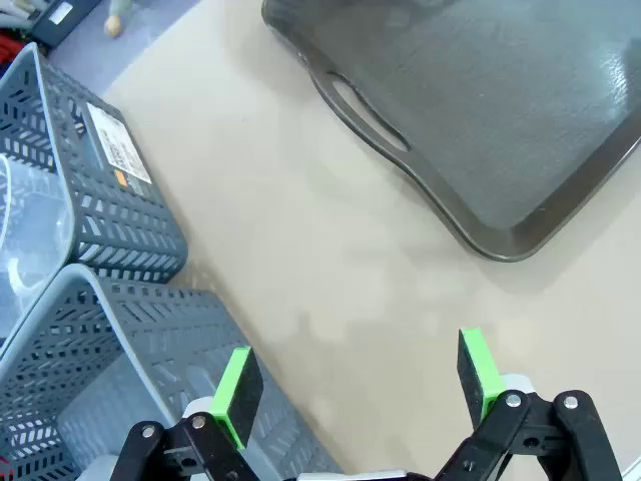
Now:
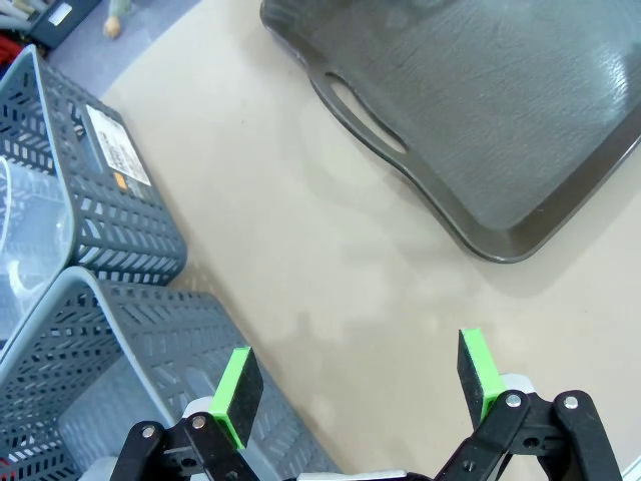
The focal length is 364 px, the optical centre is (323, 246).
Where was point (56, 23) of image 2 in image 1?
[57, 22]
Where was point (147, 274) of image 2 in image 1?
[148, 271]
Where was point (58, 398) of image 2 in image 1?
[57, 396]
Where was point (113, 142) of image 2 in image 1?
[114, 140]
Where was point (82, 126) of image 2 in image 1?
[83, 124]
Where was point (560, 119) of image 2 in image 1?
[561, 119]
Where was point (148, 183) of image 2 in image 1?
[149, 181]
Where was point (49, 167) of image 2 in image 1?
[49, 165]
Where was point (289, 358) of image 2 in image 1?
[290, 356]
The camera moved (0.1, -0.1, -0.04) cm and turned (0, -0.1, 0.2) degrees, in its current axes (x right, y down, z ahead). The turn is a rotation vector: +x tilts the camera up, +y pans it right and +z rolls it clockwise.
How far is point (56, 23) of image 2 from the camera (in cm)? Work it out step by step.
Same point in image 1: (57, 22)
Lens distortion: too large to triangulate
Estimated depth ≈ 161.0 cm
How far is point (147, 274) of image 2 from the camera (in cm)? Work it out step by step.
Same point in image 1: (148, 271)
Lens distortion: too large to triangulate
Estimated depth ≈ 24.0 cm
